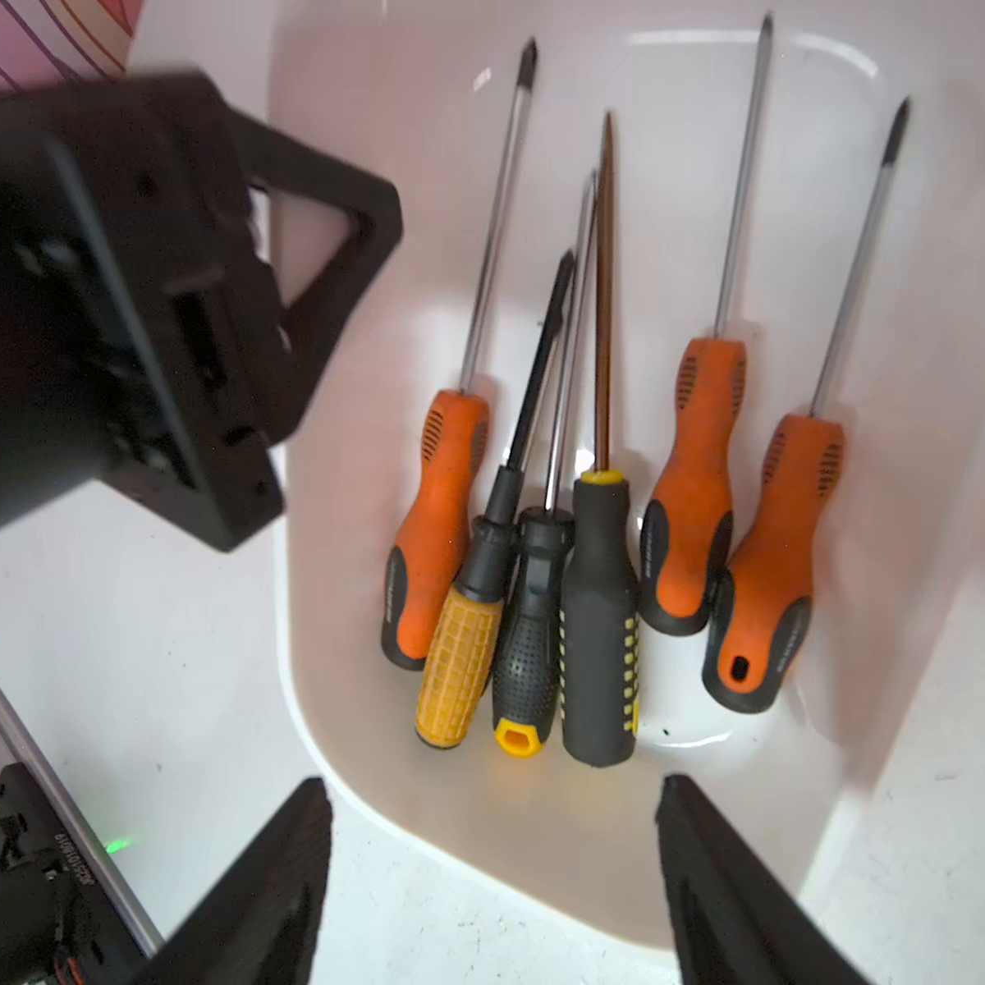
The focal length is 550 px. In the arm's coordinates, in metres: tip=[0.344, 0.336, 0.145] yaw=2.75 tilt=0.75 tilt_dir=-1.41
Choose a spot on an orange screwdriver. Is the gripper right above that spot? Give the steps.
Orange screwdriver: pixel (765, 589)
Going straight down, the gripper lands at: (644, 701)
Error right in the image ≈ 0.039 m
Error up in the image ≈ 0.034 m
Image right, in the arm's axes = (cos(yaw), sin(yaw)) = (cos(2.75), sin(2.75)) = (-0.924, 0.382)
Image up, in the arm's axes = (-sin(yaw), cos(yaw)) = (-0.382, -0.924)
Move = error right × image right + error up × image up = 0.039 × (-0.924, 0.382) + 0.034 × (-0.382, -0.924) = (-0.049, -0.017) m
New position = tip + move = (0.344, 0.336) + (-0.049, -0.017) = (0.295, 0.319) m
Distance to move = √((-0.049)² + (-0.017)²) = 0.052 m
Lined up (within 0.02 m)? 0.052 ≥ 0.02, so no
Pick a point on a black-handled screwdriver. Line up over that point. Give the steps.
Black-handled screwdriver: pixel (546, 528)
Going straight down, the gripper lands at: (644, 701)
Error right in the image ≈ -0.027 m
Error up in the image ≈ 0.053 m
Image right, in the arm's axes = (cos(yaw), sin(yaw)) = (cos(2.75), sin(2.75)) = (-0.924, 0.382)
Image up, in the arm's axes = (-sin(yaw), cos(yaw)) = (-0.382, -0.924)
Move = error right × image right + error up × image up = -0.027 × (-0.924, 0.382) + 0.053 × (-0.382, -0.924) = (0.005, -0.059) m
New position = tip + move = (0.344, 0.336) + (0.005, -0.059) = (0.349, 0.277) m
Distance to move = √(0.005² + (-0.059)²) = 0.059 m
Already lined up (within 0.02 m)? 0.059 ≥ 0.02, so no
